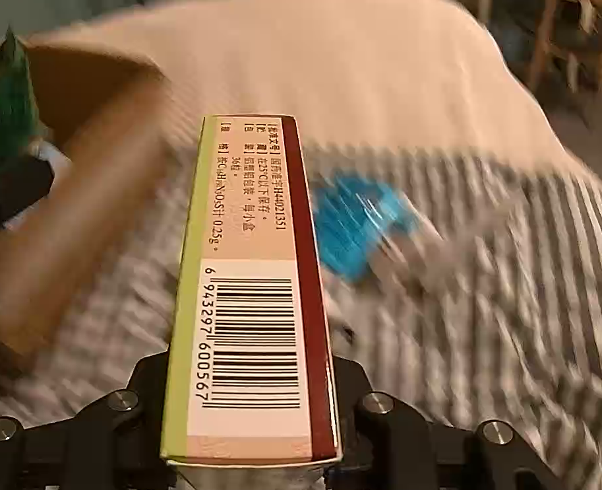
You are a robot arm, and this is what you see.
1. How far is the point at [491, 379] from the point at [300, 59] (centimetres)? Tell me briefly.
Around 45.3 cm, point to point.
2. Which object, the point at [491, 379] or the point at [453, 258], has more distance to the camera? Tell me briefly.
The point at [453, 258].
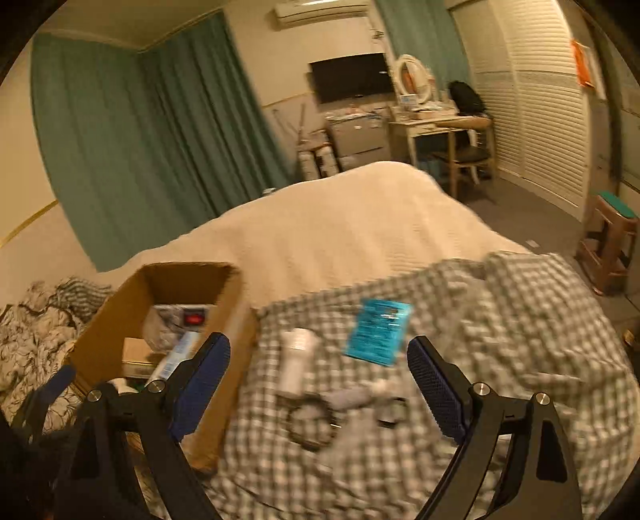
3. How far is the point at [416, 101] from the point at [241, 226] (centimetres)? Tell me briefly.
Around 217.4 cm, point to point.
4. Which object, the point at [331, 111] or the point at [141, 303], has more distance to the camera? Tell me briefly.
The point at [331, 111].
